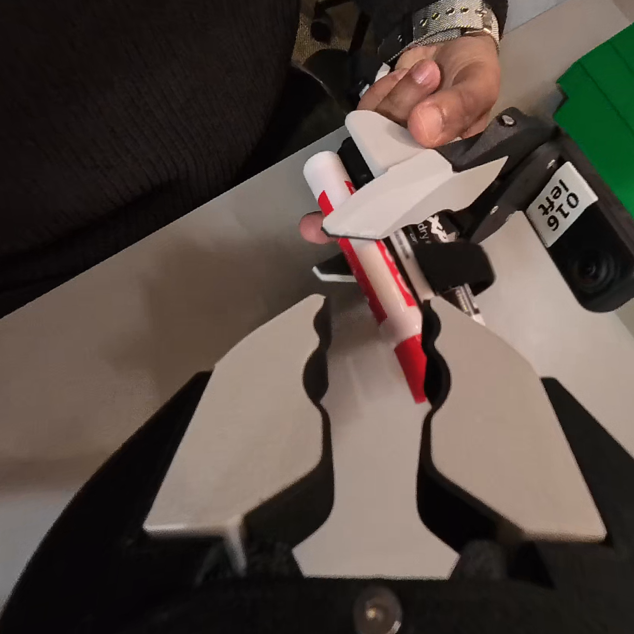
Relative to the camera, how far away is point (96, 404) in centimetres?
23.3

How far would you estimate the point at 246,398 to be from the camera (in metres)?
0.090

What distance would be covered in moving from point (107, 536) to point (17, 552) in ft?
0.631

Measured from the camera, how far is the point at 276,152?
13.62 inches

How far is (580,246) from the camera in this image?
213 millimetres

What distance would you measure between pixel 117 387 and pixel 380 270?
0.157 metres

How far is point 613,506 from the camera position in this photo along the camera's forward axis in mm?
60

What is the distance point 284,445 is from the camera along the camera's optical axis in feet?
0.257

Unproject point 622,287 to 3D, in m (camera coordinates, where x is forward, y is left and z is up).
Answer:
(0.193, -0.159, 0.015)

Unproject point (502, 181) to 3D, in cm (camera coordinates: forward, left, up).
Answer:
(19.8, -9.4, 6.7)

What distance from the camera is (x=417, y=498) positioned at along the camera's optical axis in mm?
77

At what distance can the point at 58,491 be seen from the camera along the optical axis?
0.220m

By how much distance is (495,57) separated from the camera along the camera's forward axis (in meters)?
0.228

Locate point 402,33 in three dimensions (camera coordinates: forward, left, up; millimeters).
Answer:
(263, -57, 179)

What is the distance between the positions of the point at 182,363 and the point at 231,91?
0.561ft
